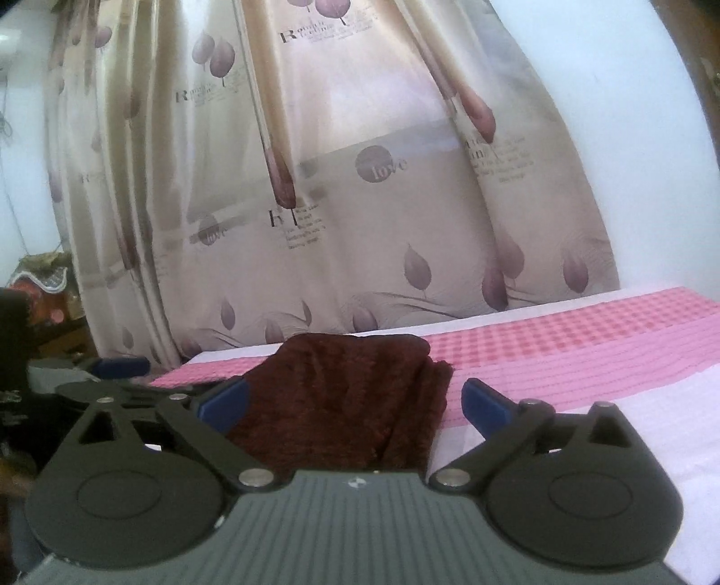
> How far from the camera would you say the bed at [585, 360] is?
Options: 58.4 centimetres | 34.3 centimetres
34.3 centimetres
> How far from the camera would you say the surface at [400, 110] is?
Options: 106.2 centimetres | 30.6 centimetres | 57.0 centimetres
57.0 centimetres
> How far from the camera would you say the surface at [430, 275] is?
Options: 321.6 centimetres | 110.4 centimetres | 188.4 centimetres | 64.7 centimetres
64.7 centimetres
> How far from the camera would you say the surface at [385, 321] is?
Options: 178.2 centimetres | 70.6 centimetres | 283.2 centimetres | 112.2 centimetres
70.6 centimetres
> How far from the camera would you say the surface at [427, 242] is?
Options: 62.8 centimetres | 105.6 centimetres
62.8 centimetres
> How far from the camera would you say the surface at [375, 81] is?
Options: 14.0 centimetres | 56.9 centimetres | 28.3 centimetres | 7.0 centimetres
56.9 centimetres
